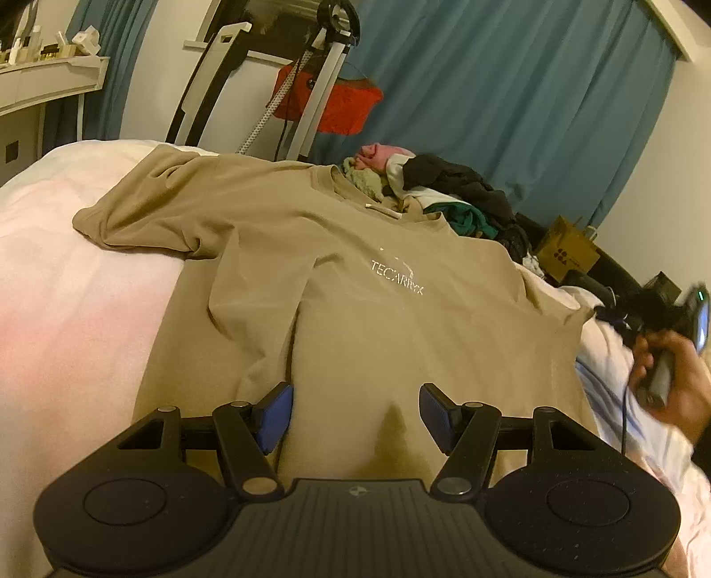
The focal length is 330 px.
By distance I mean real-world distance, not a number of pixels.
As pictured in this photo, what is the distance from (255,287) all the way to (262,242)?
0.05m

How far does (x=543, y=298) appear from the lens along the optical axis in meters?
0.42

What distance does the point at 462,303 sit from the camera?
339 millimetres

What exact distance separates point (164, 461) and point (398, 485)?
2.08 inches

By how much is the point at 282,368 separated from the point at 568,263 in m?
1.63

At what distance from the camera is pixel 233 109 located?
115.7cm

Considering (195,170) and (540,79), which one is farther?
(540,79)

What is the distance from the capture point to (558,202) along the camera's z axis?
4.747 feet

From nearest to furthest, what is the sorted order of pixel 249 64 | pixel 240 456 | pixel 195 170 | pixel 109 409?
pixel 240 456
pixel 109 409
pixel 195 170
pixel 249 64

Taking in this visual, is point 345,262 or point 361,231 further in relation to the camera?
point 361,231

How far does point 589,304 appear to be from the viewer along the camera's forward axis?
588 mm

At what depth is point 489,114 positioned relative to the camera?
1193mm

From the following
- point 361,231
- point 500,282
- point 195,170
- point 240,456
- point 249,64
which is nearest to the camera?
point 240,456

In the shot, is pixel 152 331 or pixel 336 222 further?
pixel 336 222

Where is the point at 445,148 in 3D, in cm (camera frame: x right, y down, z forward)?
(38.7, -71.0, 131.0)

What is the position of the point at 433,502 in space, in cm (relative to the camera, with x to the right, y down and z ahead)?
(1.4, 3.7, 5.4)

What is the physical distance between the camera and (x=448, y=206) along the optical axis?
40.76 inches

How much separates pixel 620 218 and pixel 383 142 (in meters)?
1.41

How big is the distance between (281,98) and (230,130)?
22.20 inches

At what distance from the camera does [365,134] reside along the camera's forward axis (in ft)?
4.08

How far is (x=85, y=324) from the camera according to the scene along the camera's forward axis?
139mm

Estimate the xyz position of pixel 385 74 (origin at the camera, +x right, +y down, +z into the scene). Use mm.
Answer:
(110, -951, 1092)

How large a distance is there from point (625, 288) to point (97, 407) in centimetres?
183.3
